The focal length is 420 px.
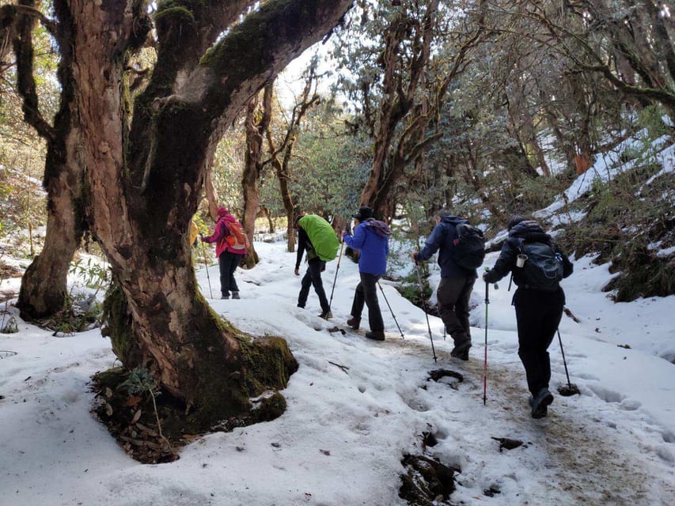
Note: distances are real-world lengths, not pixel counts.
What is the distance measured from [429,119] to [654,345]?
28.6ft

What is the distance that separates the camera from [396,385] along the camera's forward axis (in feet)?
15.8

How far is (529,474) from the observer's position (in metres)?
3.42

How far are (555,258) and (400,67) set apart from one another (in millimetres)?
9530

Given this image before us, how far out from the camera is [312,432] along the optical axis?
3.33 metres

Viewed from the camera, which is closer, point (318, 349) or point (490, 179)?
point (318, 349)

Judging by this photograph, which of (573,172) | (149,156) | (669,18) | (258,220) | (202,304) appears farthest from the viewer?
(258,220)

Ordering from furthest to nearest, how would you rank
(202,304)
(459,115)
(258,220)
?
(258,220) > (459,115) > (202,304)

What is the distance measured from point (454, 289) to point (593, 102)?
5.18 meters

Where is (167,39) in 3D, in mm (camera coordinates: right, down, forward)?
(-1645, -2062, 4090)

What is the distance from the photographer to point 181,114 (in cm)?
287

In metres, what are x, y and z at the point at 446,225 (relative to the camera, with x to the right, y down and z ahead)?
(1.56, -0.39, 6.03)

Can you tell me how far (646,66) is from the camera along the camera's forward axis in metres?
7.50

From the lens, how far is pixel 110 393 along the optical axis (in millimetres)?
3330

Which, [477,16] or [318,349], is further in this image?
[477,16]

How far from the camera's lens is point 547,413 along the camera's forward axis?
4500 mm

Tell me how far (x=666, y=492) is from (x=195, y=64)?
5.67m

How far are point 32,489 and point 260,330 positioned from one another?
250cm

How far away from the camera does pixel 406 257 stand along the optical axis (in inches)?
637

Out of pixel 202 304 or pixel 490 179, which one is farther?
pixel 490 179

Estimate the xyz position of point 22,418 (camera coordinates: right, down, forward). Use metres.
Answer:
(-2.18, 1.15, 2.92)

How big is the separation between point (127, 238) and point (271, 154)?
14.1 meters

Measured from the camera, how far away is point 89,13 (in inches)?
102
